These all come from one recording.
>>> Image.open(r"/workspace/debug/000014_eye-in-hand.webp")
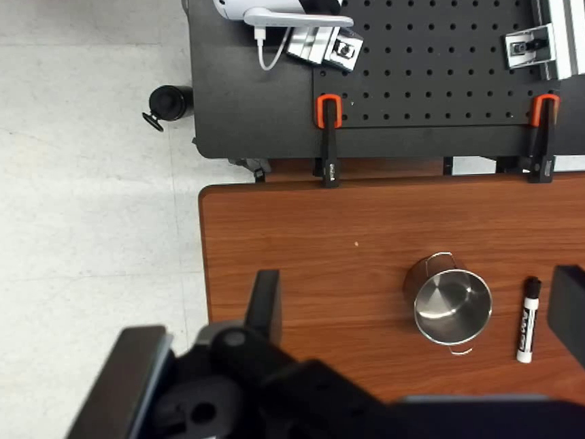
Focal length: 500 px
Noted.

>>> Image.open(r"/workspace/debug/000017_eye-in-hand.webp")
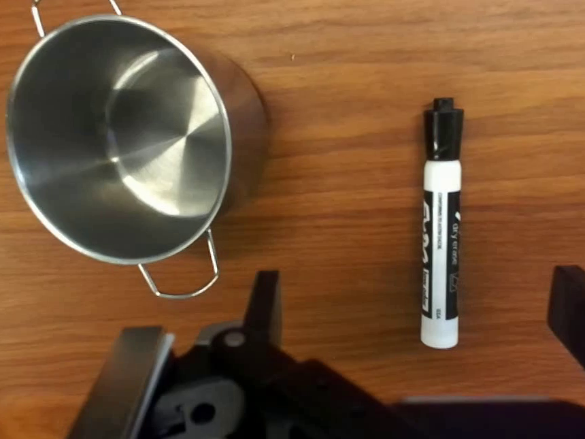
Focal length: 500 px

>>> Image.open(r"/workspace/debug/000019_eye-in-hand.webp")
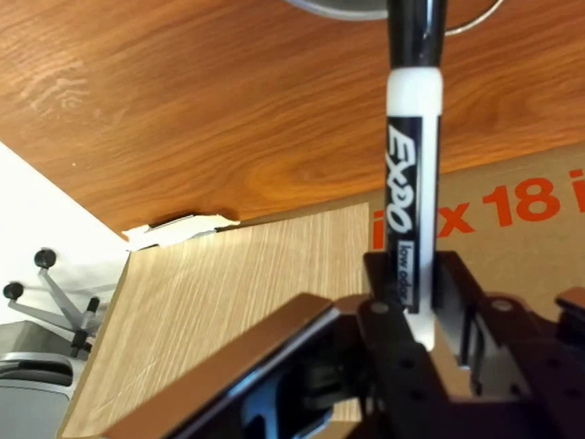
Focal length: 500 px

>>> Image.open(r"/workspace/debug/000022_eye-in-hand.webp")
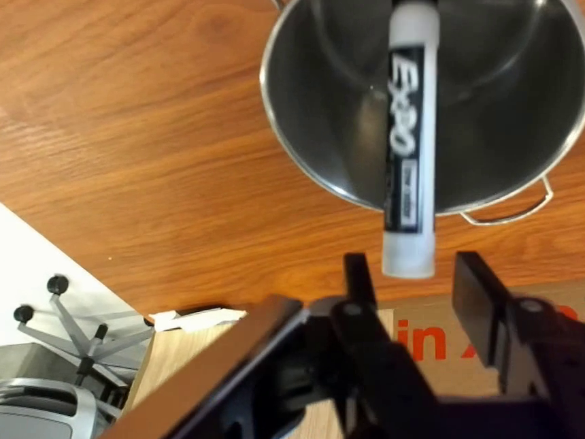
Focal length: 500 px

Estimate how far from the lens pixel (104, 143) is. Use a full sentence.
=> Pixel (104, 143) is at a depth of 0.297 m.
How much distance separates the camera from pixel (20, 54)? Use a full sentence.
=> The range from the camera to pixel (20, 54) is 0.266 m.
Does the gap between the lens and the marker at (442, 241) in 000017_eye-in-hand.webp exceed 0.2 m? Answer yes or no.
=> yes
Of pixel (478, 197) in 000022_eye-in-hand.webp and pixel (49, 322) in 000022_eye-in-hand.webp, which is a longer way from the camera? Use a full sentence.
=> For pixel (478, 197) in 000022_eye-in-hand.webp versus pixel (49, 322) in 000022_eye-in-hand.webp, the deeper object is pixel (49, 322) in 000022_eye-in-hand.webp.
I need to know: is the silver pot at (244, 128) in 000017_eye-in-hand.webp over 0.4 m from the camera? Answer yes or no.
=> no
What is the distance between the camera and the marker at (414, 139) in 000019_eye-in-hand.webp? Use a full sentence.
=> The marker at (414, 139) in 000019_eye-in-hand.webp appears at a camera distance of 0.147 m.
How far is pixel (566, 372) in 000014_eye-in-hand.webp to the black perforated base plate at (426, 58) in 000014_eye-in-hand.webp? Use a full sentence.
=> Measured point to point, pixel (566, 372) in 000014_eye-in-hand.webp and the black perforated base plate at (426, 58) in 000014_eye-in-hand.webp are 0.498 m apart.
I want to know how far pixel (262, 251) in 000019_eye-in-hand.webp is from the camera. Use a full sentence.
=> The scene depth at pixel (262, 251) in 000019_eye-in-hand.webp is 0.368 m.
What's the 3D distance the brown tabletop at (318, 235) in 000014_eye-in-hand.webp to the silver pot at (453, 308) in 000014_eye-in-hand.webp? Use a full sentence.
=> The Euclidean distance from the brown tabletop at (318, 235) in 000014_eye-in-hand.webp to the silver pot at (453, 308) in 000014_eye-in-hand.webp measures 0.207 m.
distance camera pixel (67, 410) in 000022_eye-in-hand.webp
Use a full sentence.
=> Pixel (67, 410) in 000022_eye-in-hand.webp sits 1.761 m from the camera.
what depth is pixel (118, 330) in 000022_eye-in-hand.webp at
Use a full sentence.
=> Pixel (118, 330) in 000022_eye-in-hand.webp sits 2.159 m from the camera.
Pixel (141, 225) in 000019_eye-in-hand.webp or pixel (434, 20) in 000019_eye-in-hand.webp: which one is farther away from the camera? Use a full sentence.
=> Depth comparison of pixel (141, 225) in 000019_eye-in-hand.webp and pixel (434, 20) in 000019_eye-in-hand.webp: the farther is pixel (141, 225) in 000019_eye-in-hand.webp.
